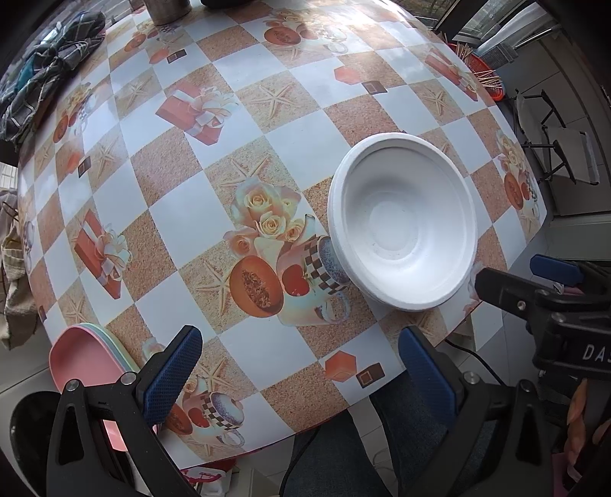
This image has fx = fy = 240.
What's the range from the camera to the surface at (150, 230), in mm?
Looks like 185 mm.
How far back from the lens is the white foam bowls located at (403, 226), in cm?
The depth is 20.0 cm.
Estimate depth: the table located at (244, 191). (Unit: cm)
It's 19.2 cm away.
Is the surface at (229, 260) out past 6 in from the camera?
Yes.
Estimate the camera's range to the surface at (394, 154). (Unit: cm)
Estimated at 17.0 cm.
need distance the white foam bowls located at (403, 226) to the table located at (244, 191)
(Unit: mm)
Roughly 145 mm in a straight line.
